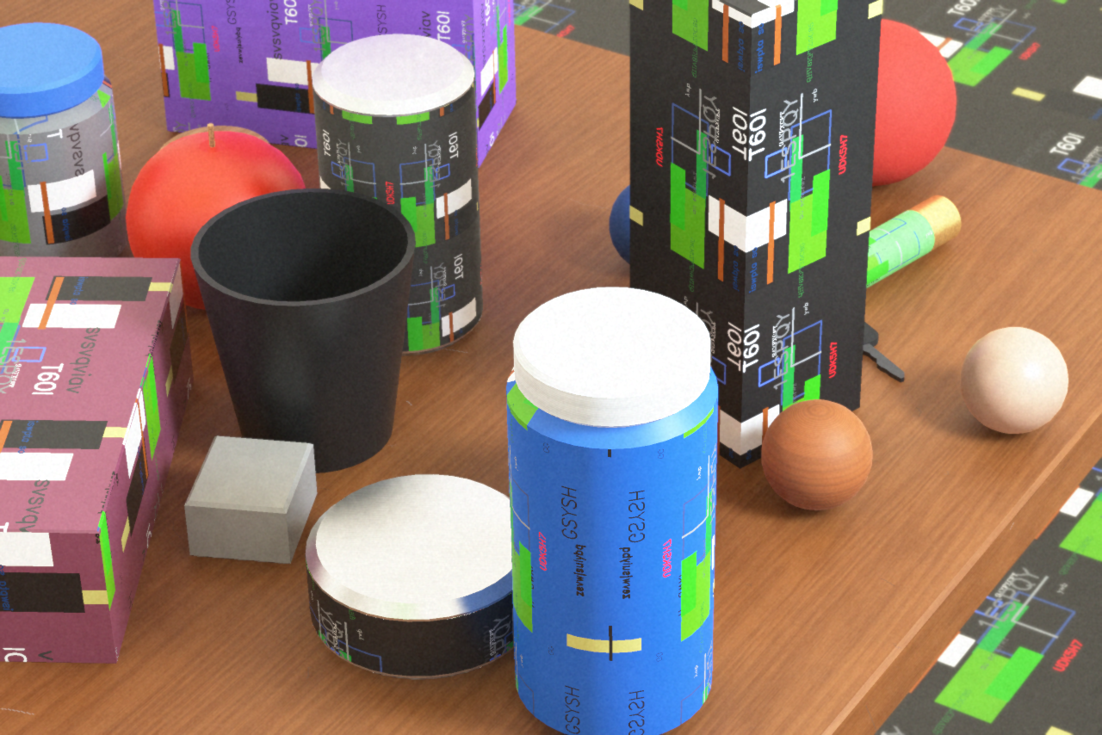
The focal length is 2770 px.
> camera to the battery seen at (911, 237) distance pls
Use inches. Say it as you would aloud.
Forty-eight inches
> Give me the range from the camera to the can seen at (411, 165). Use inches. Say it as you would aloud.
Forty-four inches
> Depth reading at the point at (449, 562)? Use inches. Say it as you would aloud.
Thirty-nine inches
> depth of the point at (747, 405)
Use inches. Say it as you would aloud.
Forty-three inches
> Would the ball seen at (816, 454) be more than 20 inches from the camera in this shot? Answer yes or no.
Yes
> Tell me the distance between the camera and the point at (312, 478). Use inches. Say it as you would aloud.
Forty-two inches
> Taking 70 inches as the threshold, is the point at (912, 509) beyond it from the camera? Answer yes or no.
No
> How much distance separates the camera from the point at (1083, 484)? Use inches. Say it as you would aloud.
One hundred inches
